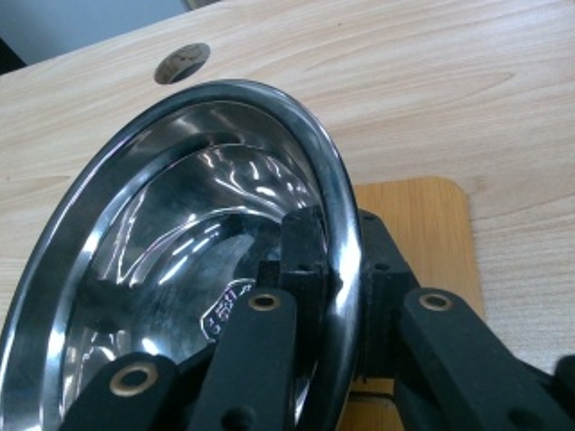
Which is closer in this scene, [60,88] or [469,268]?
[469,268]

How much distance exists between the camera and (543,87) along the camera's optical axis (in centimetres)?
17.3

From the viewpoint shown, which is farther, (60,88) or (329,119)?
(60,88)

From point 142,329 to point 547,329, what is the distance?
135mm

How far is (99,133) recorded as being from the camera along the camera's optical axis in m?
0.287

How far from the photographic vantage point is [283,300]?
6.7cm

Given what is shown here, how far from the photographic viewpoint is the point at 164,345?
0.134 meters

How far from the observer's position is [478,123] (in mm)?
175

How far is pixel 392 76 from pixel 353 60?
3.2 centimetres

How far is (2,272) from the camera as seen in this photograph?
0.235m

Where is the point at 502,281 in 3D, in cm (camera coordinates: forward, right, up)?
(13.4, 7.5, -2.3)

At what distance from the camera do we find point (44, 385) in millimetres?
124

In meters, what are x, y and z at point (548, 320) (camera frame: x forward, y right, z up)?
(0.122, 0.084, -0.034)

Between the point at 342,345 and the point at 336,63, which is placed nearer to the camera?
the point at 342,345

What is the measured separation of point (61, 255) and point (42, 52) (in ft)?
5.708

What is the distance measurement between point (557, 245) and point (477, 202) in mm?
32

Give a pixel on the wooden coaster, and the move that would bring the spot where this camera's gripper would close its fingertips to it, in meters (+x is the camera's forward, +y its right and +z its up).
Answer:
(417, 223), offset (0.042, 0.041, 0.003)

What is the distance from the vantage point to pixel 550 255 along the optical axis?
0.133 meters
